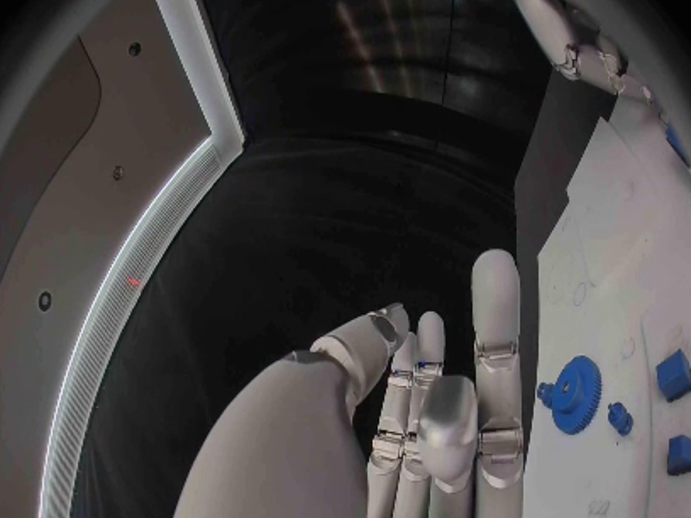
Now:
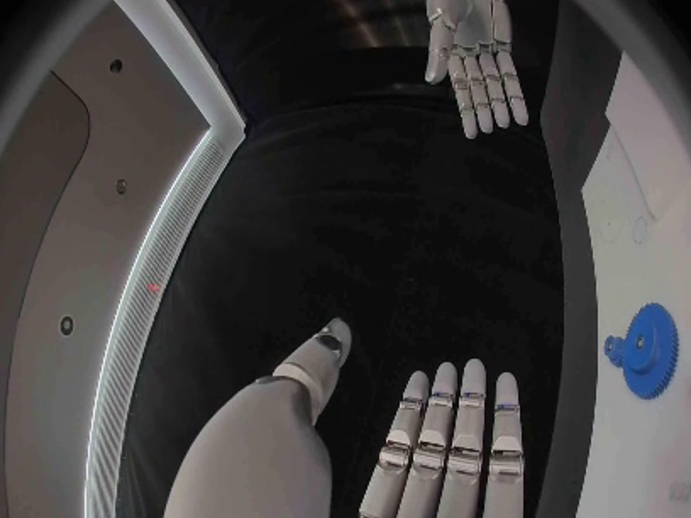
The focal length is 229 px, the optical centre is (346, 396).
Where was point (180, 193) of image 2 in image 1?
[173, 192]
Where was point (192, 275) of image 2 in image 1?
[174, 275]
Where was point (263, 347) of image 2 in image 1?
[236, 358]
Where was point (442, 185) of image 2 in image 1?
[420, 228]
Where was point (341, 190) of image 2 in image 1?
[325, 219]
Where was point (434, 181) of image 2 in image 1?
[412, 224]
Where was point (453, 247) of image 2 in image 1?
[422, 287]
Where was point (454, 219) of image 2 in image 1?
[427, 260]
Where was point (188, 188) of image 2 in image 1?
[181, 188]
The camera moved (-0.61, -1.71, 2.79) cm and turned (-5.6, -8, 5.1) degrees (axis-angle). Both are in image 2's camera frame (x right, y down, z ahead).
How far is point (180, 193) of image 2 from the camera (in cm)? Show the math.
Match in image 1: (173, 192)
Lens distortion: too large to triangulate
Depth ≈ 98.8 cm
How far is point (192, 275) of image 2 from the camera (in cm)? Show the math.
Match in image 1: (174, 275)
Lens distortion: too large to triangulate
Depth ≈ 93.5 cm
